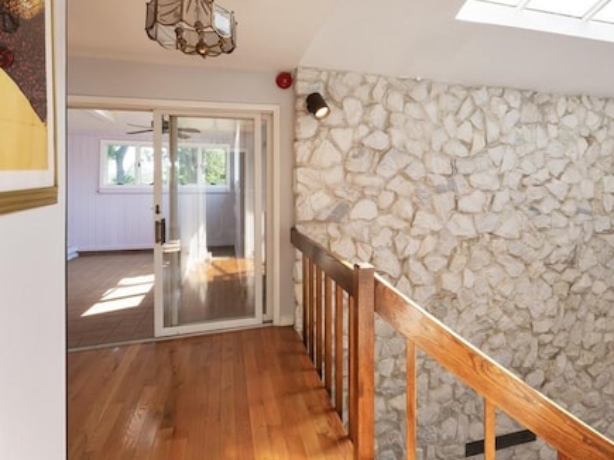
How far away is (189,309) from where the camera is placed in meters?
3.24

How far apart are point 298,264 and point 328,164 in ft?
2.84

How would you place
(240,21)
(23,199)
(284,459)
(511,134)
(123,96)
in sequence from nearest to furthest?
(23,199) → (284,459) → (240,21) → (123,96) → (511,134)

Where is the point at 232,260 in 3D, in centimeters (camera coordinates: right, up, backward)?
(-64, -26, -338)

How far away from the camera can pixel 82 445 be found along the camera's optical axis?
6.24ft

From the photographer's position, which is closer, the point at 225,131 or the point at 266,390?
the point at 266,390

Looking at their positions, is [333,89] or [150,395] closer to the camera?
[150,395]

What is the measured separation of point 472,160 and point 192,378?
288 cm

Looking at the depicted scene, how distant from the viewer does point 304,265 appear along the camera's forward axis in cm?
279

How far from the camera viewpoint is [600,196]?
147 inches

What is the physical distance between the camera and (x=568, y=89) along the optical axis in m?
3.42

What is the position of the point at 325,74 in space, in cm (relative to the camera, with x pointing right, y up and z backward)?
(16, 129, -297)

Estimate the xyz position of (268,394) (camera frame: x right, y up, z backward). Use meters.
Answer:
(-0.21, -0.94, -2.24)

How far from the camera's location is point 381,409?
10.6 feet

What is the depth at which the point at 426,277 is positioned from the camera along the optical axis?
10.8 feet

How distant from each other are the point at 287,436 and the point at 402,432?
1.81 metres

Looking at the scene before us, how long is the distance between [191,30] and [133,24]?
3.34 feet

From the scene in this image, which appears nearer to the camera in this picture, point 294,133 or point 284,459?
point 284,459

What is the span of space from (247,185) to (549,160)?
2.99m

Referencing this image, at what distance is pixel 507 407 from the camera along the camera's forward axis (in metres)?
1.14

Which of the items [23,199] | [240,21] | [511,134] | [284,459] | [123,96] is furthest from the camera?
[511,134]

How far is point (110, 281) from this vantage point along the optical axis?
5.11 meters

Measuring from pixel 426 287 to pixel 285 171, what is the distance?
161 cm
